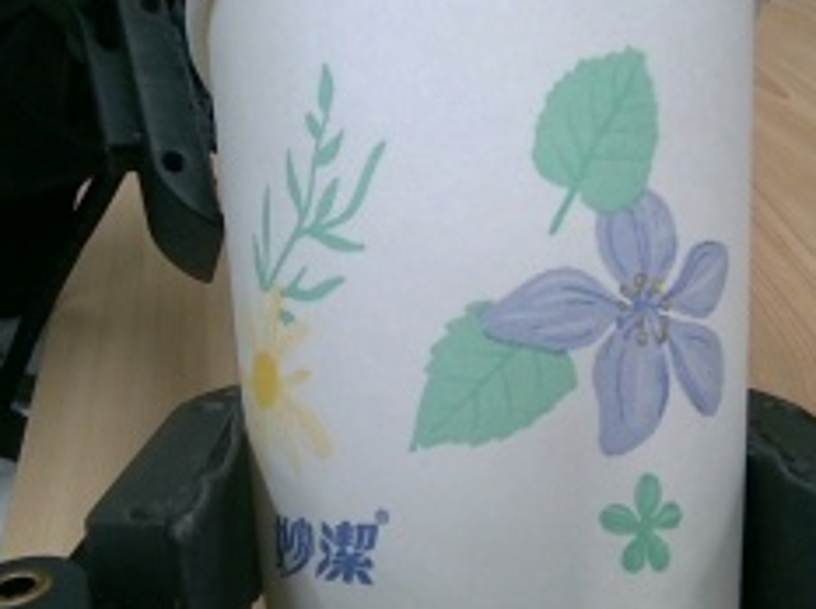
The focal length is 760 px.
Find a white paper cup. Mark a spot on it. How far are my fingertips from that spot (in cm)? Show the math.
Where the fingertips would meet: pixel (478, 456), depth: about 11.2 cm
White paper cup: pixel (485, 131), depth: about 6.6 cm
Forward = object depth - fingertip depth = 6.6 - 11.2 = -4.6 cm
Right of the fingertips: about -0.3 cm
Down from the fingertips: about -3.2 cm
Total distance = sqrt(forward^2 + right^2 + down^2) = sqrt((-4.6)^2 + (-0.3)^2 + (-3.2)^2) = 5.6 cm
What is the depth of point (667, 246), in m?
0.070
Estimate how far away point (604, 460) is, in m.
0.071
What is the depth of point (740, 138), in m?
0.075
